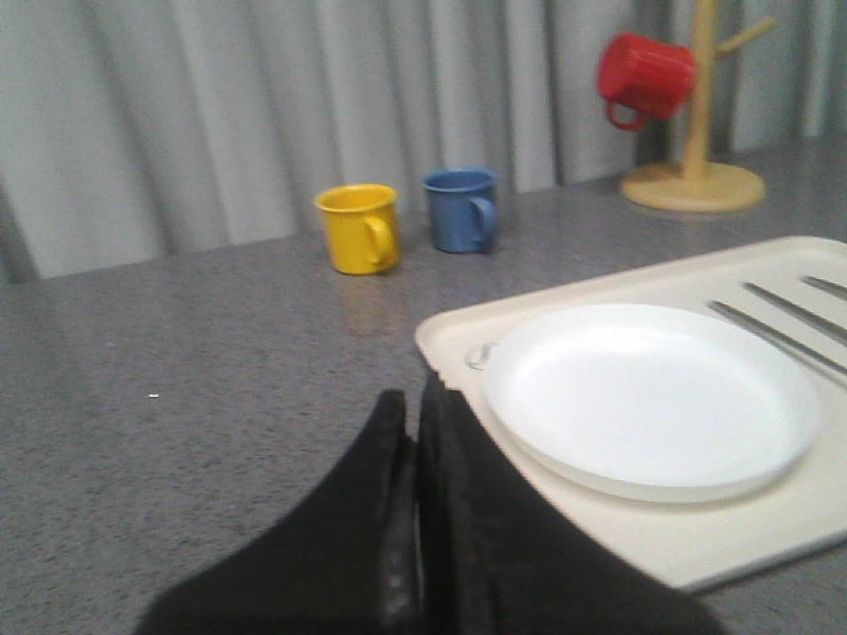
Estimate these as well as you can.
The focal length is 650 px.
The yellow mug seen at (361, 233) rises 0.067 m from the work surface.
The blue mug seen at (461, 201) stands 0.066 m high.
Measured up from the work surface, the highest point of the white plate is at 0.017 m.
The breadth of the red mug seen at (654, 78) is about 0.095 m.
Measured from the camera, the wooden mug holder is 0.729 m away.
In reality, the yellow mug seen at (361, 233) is 0.065 m wide.
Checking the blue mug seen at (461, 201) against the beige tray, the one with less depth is the beige tray.
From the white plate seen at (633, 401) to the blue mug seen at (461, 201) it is 0.278 m.
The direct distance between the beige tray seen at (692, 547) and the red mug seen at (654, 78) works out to 0.491 m.
